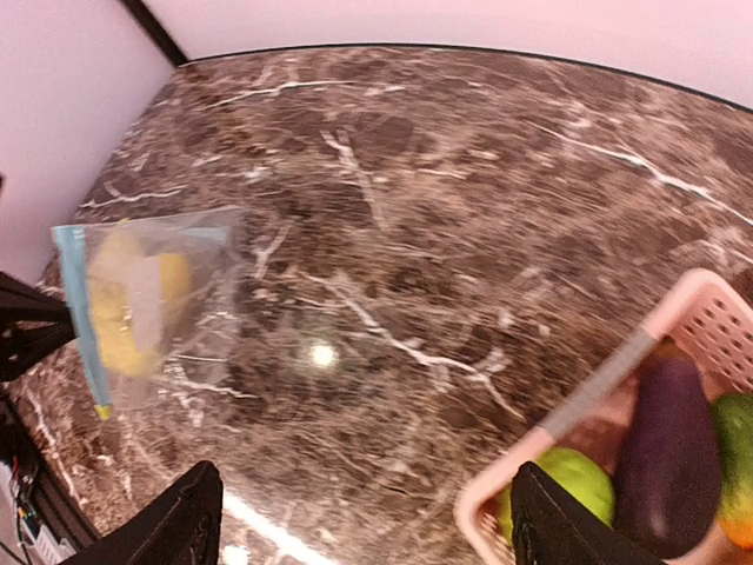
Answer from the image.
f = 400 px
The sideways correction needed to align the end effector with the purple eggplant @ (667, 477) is 0.169 metres right.
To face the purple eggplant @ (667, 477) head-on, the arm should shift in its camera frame down.
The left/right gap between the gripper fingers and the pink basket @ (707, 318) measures 0.225 metres right.
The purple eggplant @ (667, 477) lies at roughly 0.164 metres from the camera.
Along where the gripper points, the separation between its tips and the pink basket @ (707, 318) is 0.109 metres.
